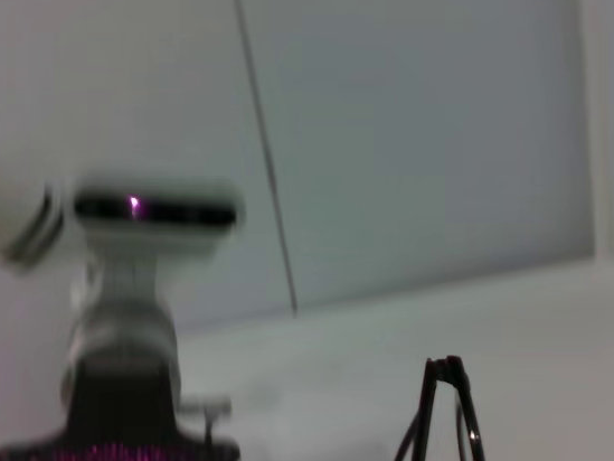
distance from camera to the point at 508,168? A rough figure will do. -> 77 cm.
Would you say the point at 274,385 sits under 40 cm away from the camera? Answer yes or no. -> No.
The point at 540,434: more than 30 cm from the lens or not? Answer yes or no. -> Yes.
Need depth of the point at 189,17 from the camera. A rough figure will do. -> 66 cm.
